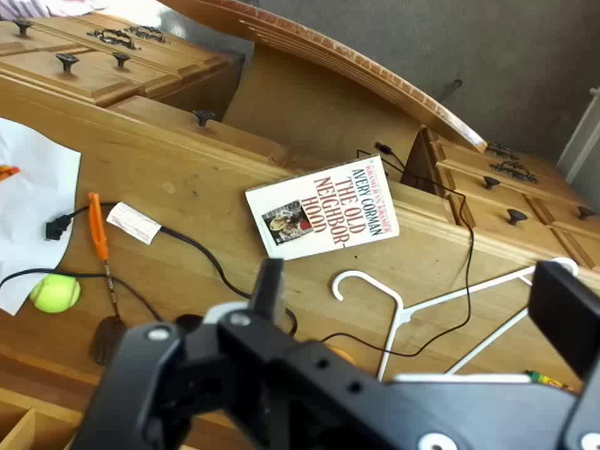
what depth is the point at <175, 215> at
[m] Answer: 0.640 m
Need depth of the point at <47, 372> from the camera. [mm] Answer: 792 mm
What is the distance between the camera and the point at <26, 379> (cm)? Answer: 77.5 cm
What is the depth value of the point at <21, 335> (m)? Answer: 0.779 m
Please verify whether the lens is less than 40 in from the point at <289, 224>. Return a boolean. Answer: true
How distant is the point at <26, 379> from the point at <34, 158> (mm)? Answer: 392 mm
